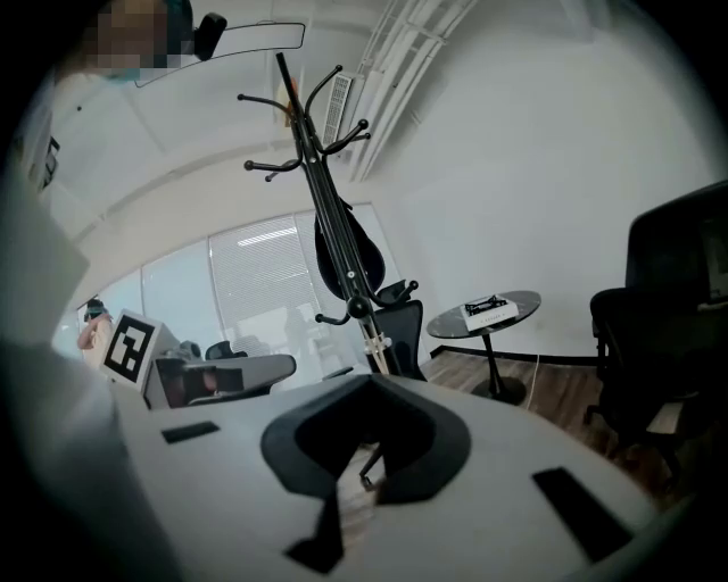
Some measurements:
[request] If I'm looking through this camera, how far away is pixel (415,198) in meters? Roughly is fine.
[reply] About 1.9 metres.
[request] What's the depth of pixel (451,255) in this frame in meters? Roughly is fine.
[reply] That's 1.7 metres.
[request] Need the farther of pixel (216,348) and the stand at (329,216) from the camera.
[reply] Pixel (216,348), I'd say.
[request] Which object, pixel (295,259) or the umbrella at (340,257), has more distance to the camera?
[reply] Pixel (295,259) is further.
